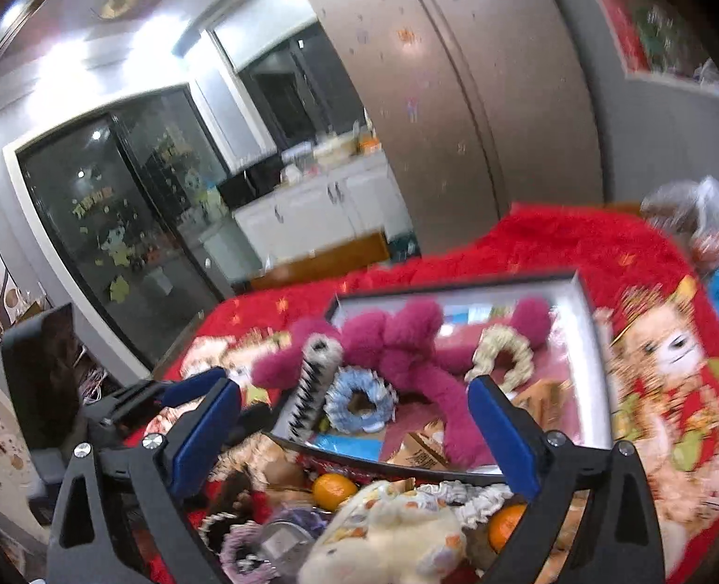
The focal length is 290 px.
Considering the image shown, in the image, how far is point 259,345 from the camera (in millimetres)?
450

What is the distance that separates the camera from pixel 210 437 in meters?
0.079

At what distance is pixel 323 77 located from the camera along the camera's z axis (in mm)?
1593

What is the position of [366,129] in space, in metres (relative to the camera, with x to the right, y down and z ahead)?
(0.048, -1.029, 1.616)

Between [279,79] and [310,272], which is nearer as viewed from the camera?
[310,272]

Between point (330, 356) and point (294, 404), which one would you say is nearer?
point (330, 356)

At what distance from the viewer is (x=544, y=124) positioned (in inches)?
29.92

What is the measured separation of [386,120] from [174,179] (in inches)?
63.90

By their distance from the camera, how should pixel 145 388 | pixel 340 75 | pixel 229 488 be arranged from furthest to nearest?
pixel 340 75 → pixel 229 488 → pixel 145 388

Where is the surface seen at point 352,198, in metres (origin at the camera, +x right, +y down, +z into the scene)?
(-0.038, -0.559, 1.664)

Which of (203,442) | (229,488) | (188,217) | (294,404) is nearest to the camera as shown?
(203,442)

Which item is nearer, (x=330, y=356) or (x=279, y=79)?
(x=330, y=356)

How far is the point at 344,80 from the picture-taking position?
1570 millimetres

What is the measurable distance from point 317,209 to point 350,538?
5.907 feet

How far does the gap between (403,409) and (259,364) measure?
0.150 m

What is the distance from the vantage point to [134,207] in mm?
1386

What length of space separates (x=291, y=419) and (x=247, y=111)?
230.9 centimetres

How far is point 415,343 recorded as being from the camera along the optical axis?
8.41 inches

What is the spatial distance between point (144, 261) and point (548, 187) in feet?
7.221

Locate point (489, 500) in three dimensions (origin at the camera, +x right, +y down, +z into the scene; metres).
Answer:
(0.083, 0.131, 0.132)

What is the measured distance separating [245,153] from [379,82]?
1588 millimetres

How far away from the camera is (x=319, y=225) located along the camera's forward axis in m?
1.845

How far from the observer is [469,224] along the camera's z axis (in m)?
1.142
